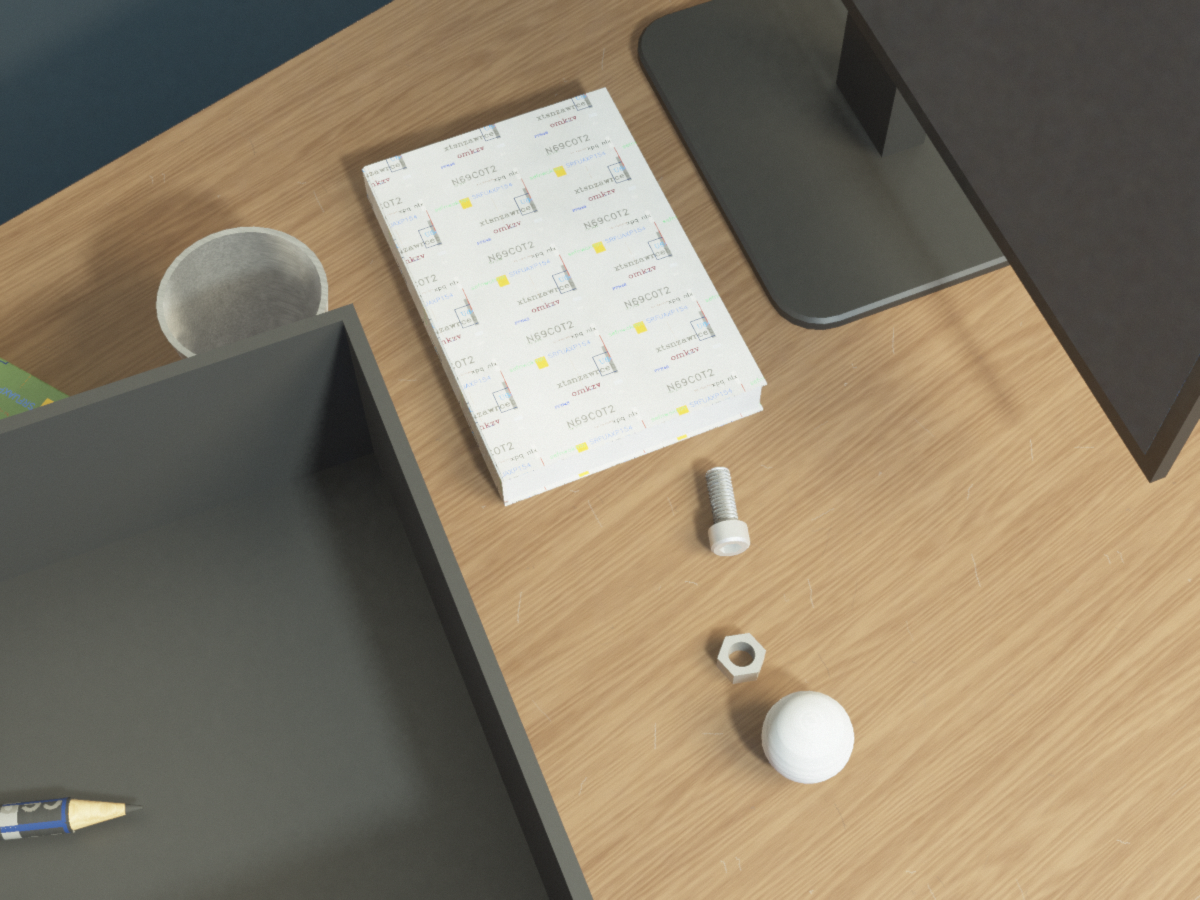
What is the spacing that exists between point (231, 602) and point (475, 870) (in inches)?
6.78

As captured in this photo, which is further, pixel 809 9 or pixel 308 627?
pixel 809 9

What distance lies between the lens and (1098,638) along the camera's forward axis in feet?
2.687

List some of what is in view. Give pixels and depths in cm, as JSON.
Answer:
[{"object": "bolt", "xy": [725, 516], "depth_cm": 83.4}, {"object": "ball", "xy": [807, 737], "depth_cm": 75.6}]

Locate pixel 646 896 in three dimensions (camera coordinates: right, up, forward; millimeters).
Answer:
(20, -191, 762)

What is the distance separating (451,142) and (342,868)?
37.9 centimetres

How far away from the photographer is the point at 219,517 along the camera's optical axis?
84.8 centimetres

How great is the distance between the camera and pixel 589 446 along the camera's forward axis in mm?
840

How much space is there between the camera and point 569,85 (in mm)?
979

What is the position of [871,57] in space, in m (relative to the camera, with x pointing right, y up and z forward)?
(0.139, 0.200, 0.909)

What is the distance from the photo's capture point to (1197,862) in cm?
76.8

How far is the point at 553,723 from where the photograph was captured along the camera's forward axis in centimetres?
80.0

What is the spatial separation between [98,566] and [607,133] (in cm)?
33.9

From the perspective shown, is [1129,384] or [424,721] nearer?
[1129,384]

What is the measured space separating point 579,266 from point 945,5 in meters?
0.219

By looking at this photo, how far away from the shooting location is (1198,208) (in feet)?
2.139

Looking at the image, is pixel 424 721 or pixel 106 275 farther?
pixel 106 275

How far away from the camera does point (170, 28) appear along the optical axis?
1.384 m
